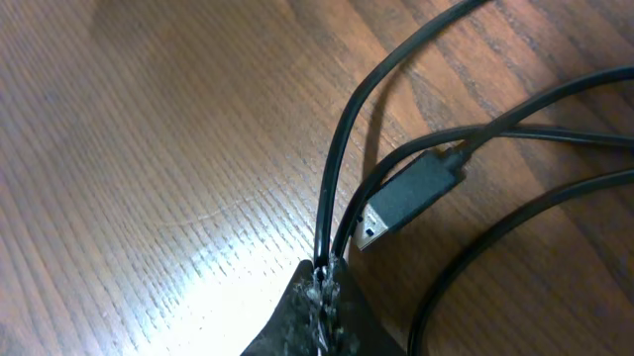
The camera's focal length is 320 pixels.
closer to viewer the spot at pixel <298, 96> vs the spot at pixel <294, 297>	the spot at pixel <294, 297>
the spot at pixel <72, 169> depth estimate	15 cm
the spot at pixel <171, 212> camera range	13 cm
lens-to-spot at pixel <137, 120> distance	14 cm
line length the spot at pixel <539, 93> to the spot at pixel <294, 297>	10 cm
spatial distance the spot at pixel <298, 96> to the spot at pixel <171, 212>	7 cm
